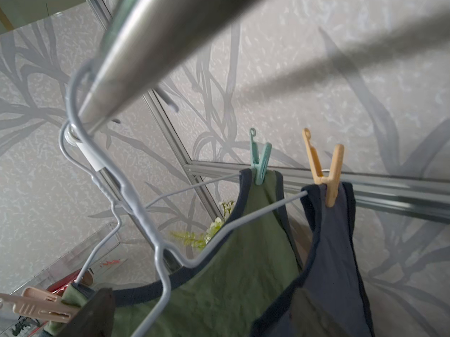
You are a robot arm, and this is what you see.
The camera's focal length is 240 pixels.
If the arm picks up the teal clothespin at (259, 165) and sets it down on the tan clothespin at (39, 305), is its sideways motion in the image rightward?
No.

If a laser dot intended for the teal clothespin at (259, 165) fell on the tan clothespin at (39, 305), would the dot be off to the left or right of where it should be?
Left.

Applying a synthetic depth-of-field filter focused right near the lens, which would lose more detail, the teal clothespin at (259, 165) or the tan clothespin at (39, 305)?
The teal clothespin.

